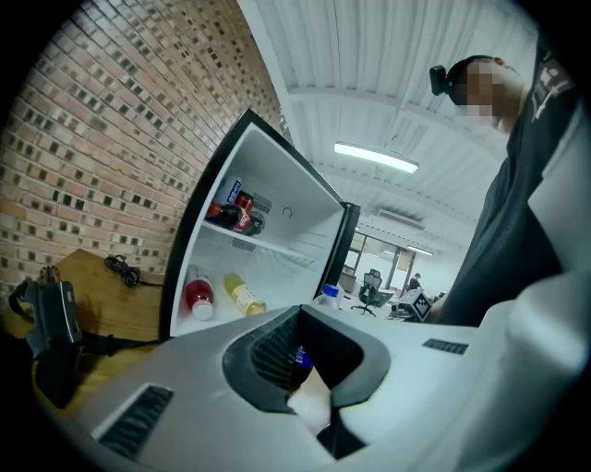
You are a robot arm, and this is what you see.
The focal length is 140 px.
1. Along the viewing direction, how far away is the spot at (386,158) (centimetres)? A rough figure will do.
155 cm
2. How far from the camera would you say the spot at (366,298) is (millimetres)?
3121 mm
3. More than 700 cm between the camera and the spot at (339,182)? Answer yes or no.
no
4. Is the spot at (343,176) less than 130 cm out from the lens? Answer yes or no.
no
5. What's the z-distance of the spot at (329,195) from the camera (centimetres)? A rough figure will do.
41 cm
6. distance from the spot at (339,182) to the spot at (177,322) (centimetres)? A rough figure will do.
360 cm
